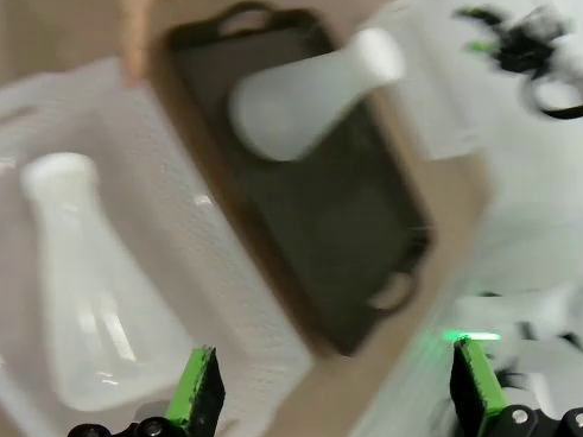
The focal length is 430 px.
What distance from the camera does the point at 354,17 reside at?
671 millimetres

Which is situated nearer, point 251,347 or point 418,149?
point 251,347

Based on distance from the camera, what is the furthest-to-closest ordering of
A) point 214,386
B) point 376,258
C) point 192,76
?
point 376,258 → point 192,76 → point 214,386

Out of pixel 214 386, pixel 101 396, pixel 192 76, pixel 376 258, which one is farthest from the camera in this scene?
pixel 376 258

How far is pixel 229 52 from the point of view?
0.47 m

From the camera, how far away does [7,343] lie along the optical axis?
0.26 meters

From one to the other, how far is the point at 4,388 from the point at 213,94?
0.34 metres

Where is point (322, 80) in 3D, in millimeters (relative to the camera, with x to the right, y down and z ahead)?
(28, -128, 385)

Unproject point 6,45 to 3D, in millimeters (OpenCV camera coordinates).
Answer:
(-255, -154, 304)

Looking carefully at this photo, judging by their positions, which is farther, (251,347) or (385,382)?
(385,382)

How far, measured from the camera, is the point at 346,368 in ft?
1.71

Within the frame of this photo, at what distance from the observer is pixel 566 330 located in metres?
0.81

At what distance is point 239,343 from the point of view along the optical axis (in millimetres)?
400

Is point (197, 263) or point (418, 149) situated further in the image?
point (418, 149)

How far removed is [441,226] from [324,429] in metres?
0.42

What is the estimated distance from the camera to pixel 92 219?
340mm

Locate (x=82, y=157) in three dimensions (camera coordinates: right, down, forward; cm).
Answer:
(-18.5, -5.4, 34.8)

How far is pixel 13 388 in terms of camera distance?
24.9 centimetres

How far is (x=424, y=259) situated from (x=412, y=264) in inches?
2.69

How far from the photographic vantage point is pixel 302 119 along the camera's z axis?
430 mm

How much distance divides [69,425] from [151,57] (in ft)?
1.12

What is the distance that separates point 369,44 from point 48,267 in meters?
0.32

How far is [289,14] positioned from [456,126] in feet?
1.14
